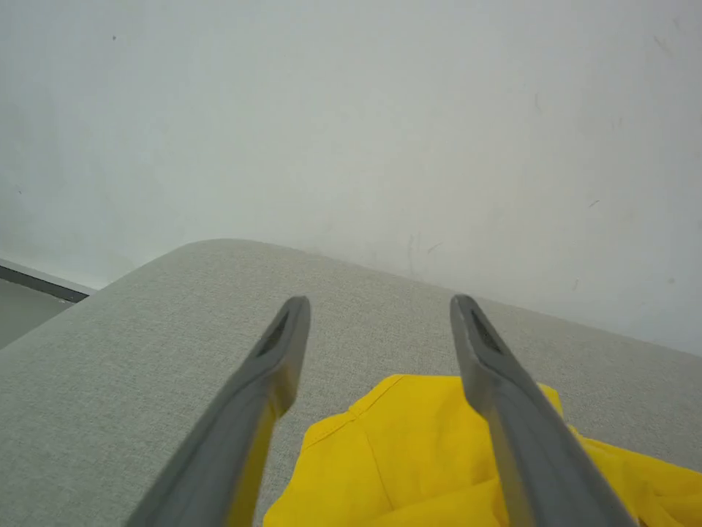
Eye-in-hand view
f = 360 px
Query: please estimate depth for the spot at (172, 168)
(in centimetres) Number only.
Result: 69.7
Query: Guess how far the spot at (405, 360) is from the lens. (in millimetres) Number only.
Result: 310
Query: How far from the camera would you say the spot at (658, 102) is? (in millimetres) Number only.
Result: 400
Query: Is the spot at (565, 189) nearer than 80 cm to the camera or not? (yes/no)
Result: yes
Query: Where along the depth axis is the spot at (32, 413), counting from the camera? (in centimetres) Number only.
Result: 24.3
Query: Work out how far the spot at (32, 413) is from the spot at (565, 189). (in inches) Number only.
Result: 23.5
